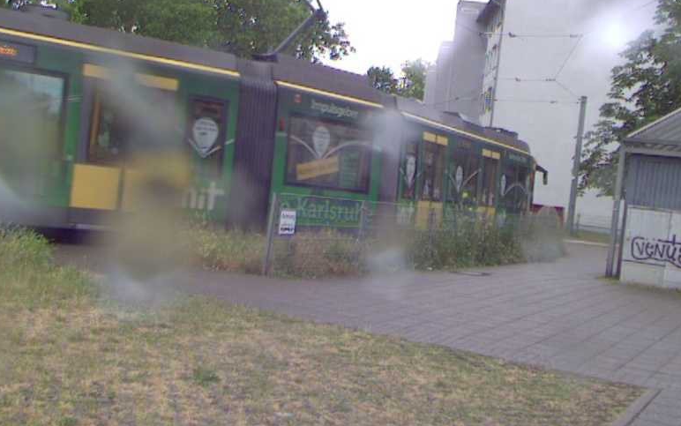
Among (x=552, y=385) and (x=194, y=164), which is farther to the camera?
(x=194, y=164)

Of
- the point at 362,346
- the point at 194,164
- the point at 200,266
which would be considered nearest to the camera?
the point at 362,346

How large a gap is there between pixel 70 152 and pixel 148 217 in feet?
5.25

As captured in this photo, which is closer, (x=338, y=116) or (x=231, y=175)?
(x=231, y=175)

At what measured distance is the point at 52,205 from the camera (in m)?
12.9

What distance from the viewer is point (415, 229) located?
619 inches

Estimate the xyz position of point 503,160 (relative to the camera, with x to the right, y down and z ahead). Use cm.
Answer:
(453, -143, 2429)

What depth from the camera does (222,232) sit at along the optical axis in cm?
1364

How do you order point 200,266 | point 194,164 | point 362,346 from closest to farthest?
point 362,346 → point 200,266 → point 194,164

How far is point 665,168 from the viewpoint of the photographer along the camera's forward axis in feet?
52.7

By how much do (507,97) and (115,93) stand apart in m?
42.0

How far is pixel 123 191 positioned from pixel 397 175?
630 cm

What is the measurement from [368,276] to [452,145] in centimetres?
792

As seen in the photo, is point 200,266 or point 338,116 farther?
point 338,116

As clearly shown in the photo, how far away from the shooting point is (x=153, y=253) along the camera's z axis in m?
12.9

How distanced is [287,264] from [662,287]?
7395 millimetres

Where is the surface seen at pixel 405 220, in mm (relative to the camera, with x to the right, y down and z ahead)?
(1136, 112, 15281)

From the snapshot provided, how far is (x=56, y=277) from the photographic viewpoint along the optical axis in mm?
8876

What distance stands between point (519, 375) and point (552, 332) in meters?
2.31

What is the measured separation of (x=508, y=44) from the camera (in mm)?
54710

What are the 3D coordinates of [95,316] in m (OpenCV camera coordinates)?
(-2.16, 0.87, 7.66)

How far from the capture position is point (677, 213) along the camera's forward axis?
15628 mm

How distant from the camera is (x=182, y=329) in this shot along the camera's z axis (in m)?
7.44
